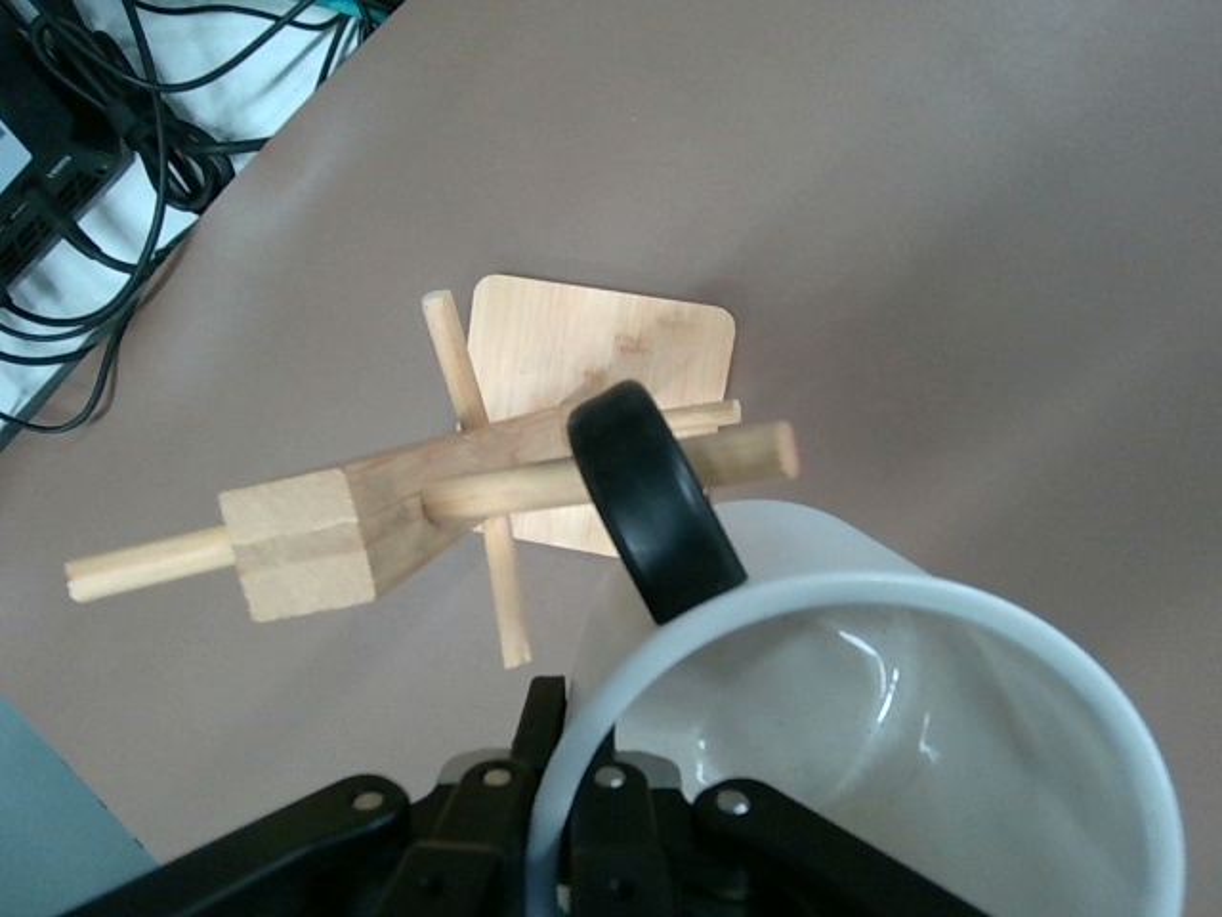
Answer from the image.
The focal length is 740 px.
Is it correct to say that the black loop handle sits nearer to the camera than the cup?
yes
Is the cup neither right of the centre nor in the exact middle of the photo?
no
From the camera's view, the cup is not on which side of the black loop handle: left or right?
left
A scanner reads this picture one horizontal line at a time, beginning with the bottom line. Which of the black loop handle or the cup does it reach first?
the cup
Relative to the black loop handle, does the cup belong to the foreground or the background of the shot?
the background
